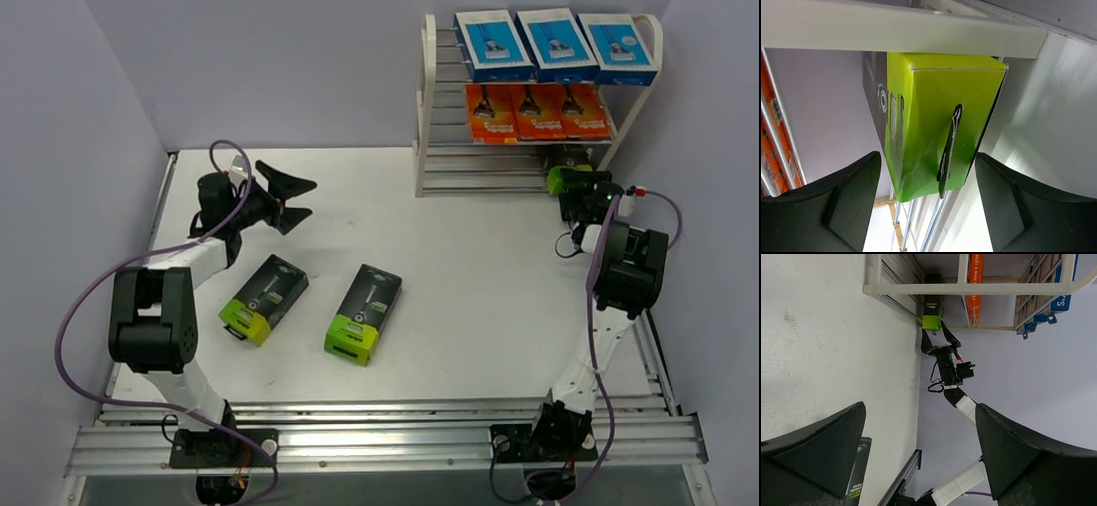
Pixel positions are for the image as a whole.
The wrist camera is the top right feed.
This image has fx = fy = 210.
Q1. How far the fingers are from the black-and-lime razor pack at (934,115)? No need to be exact. Spell it out.
A1. Five centimetres

